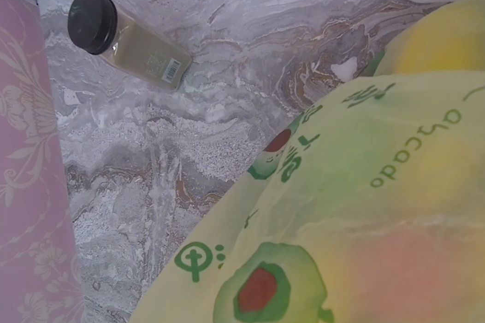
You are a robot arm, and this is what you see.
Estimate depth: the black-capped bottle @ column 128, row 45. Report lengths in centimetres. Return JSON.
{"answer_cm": 26.0}
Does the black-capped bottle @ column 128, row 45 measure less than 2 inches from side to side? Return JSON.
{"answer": true}
